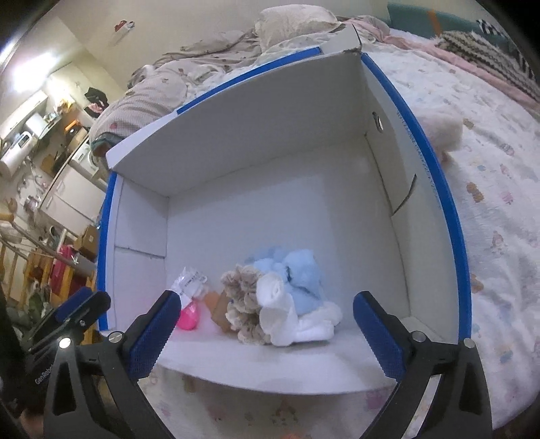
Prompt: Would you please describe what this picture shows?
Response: A white bin with blue edges holds a few soft-looking items in blue, beige, white and pink, with black gripper fingers in the foreground and patterned bedding behind it.

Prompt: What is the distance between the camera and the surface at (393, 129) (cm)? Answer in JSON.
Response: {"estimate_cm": 12.5}

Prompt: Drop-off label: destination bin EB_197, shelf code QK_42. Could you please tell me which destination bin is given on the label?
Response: The destination bin is EB_197.

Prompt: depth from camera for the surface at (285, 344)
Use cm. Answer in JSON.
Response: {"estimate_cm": 15.6}

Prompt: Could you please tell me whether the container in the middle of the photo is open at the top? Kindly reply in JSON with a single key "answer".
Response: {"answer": "yes"}

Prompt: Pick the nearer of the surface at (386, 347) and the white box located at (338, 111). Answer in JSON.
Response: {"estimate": "surface at (386, 347)"}

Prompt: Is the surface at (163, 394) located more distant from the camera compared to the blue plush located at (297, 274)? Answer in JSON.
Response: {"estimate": true}

